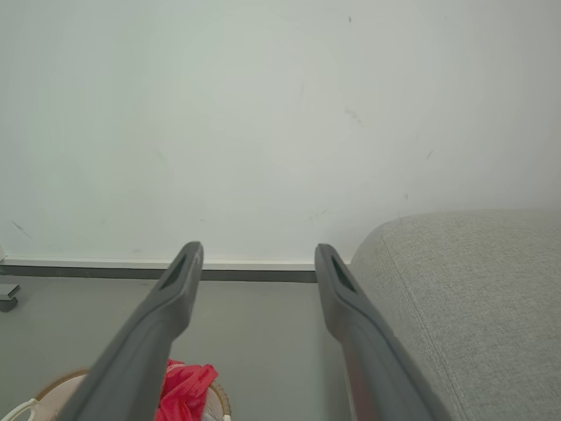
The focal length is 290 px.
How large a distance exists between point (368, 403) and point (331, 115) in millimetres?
574

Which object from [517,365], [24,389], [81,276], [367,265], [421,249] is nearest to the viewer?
[517,365]

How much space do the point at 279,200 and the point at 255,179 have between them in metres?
0.074

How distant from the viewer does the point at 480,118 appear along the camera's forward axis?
22.44 inches

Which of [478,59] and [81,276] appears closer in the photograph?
[478,59]

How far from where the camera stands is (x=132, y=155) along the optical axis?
0.638 m

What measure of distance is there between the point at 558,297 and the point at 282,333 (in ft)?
1.642

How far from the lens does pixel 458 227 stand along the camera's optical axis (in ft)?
1.167

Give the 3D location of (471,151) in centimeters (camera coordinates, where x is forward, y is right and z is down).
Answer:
(59.9, 38.4, -11.8)

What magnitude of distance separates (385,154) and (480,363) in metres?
0.466

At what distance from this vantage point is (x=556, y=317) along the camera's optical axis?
0.221 m

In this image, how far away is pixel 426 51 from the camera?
52.4 centimetres

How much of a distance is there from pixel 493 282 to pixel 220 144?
523 millimetres

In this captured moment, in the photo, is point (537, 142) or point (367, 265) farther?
point (537, 142)

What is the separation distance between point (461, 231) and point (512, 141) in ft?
1.232

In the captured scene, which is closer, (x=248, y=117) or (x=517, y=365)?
(x=517, y=365)

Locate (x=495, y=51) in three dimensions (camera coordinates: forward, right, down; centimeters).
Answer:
(51.8, 37.2, -27.4)

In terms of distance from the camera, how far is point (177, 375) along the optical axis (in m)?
0.386

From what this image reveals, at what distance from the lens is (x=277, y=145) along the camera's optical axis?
61.4cm

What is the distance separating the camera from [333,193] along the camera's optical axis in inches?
25.86

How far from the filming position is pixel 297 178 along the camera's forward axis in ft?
2.116

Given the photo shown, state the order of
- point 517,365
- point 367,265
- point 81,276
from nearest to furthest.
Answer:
point 517,365 → point 367,265 → point 81,276

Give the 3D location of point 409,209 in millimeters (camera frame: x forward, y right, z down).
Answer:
(664, 289, -3)
